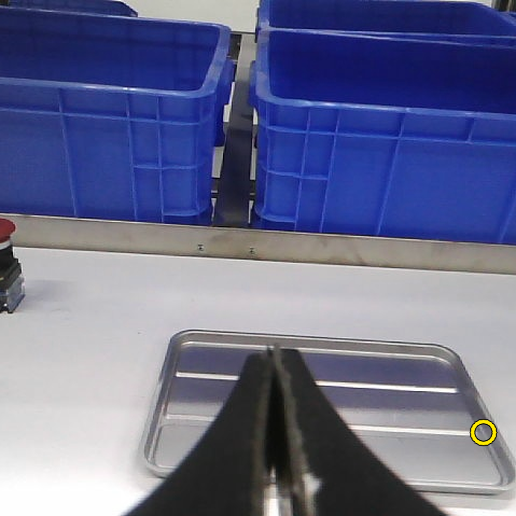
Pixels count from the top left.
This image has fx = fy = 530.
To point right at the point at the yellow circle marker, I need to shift 14.7 centimetres to the right and 18.0 centimetres down.
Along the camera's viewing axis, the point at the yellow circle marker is 37.0 centimetres out.
